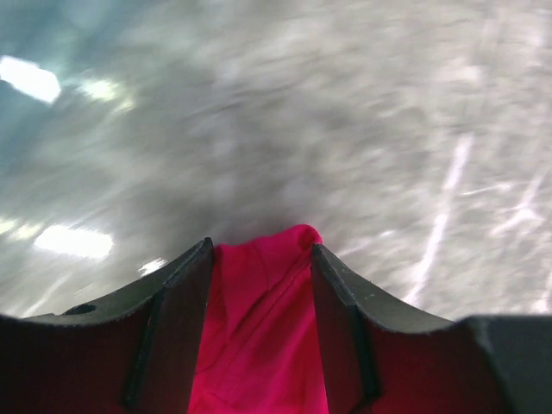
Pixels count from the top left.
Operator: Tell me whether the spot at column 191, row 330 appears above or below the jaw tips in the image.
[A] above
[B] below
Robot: [B] below
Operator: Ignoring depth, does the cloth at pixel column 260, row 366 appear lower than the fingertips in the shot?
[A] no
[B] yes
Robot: [B] yes
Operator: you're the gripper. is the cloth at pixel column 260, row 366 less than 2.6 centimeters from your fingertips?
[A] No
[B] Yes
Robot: [A] No
